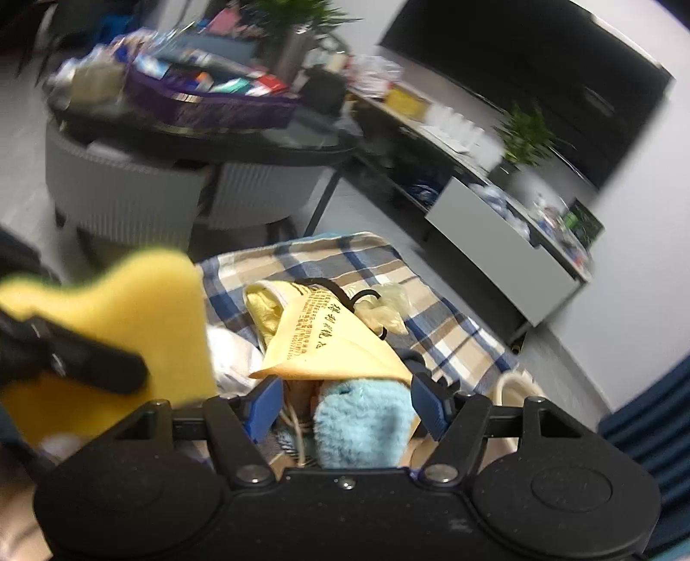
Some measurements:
need distance the fluffy light-blue cloth at (362, 423) to the yellow paper bag at (324, 345)
[A] 1.8 centimeters [B] 7.9 centimeters [C] 3.0 centimeters [D] 4.8 centimeters
D
The spot at (457, 206) or the yellow paper bag at (324, 345), farther from camera?
[A] the yellow paper bag at (324, 345) [B] the spot at (457, 206)
B
How far off is the fluffy light-blue cloth at (362, 423) from whoever took this picture?
[A] 16.7 centimeters [B] 24.2 centimeters
A
Estimate the distance from the camera to the spot at (371, 143).
[A] 86.3 centimeters [B] 139.9 centimeters
B
Of the spot at (339, 165) and the spot at (267, 110), which lies nearer to the camera?
[A] the spot at (339, 165) [B] the spot at (267, 110)
B
